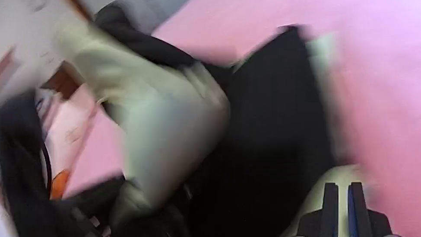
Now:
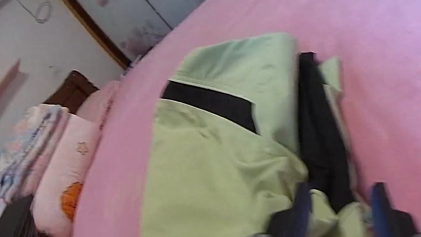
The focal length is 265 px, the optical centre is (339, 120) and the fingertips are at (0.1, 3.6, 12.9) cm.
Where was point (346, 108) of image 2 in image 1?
[344, 79]
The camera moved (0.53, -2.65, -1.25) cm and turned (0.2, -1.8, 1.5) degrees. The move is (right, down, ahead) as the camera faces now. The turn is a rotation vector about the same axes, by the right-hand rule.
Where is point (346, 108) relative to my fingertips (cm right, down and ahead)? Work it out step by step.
Same point in image 1: (344, 79)
Lens distortion: small
Without the rotation = (344, 79) rotated by (-0.2, 1.8, -1.5) degrees = (351, 80)
Disparity in y = 80 - 108 = -28 px
Pixels from centre = 80 - 120 = -40 px
Depth = (focal length * move down - pixels from centre * move ahead) / disparity = (265 * (-2.65) - (-40) * (-1.25)) / (-28) = (-702.25 - 50) / (-28) = -752.25 / (-28) = 26.9 cm
Right of the camera = (x - centre x) * depth / focal length = (346 - 339) * 26.9 / 265 = 0.7 cm
Down from the camera = (y - centre y) * depth / focal length = (108 - 120) * 26.9 / 265 = -1.2 cm
From the fingertips = (right, down, depth) - fingertips = (0.7, -1.2, 26.9) - (0.1, 3.6, 12.9) = (0.6, -4.8, 14.0) cm
Is that point where the fingertips would close? no
